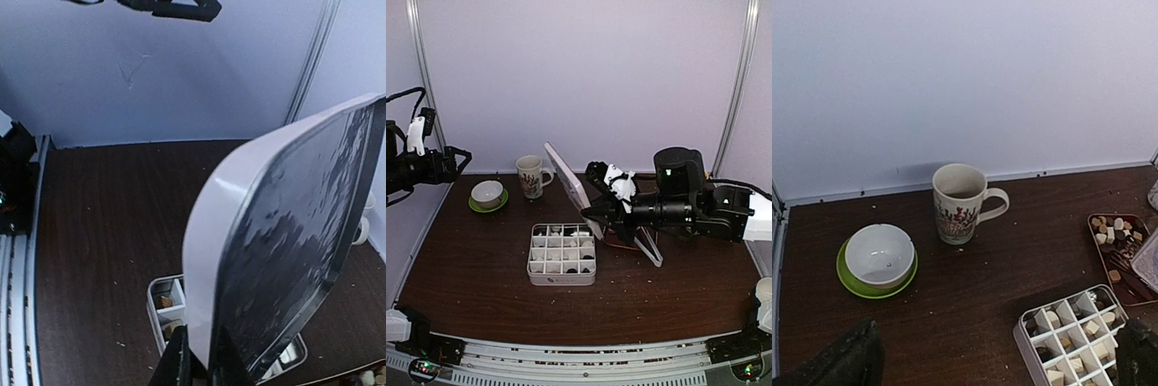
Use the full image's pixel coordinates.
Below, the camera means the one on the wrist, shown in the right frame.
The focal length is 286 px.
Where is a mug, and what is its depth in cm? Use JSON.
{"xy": [959, 201], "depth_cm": 45.3}
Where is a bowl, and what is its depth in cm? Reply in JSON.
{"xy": [879, 254], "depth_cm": 47.5}
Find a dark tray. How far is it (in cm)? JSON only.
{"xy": [1134, 294], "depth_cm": 52.1}
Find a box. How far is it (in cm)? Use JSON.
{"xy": [1026, 345], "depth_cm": 39.2}
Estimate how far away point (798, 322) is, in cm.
36.6
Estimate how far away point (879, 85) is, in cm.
47.9
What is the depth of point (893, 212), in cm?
58.2
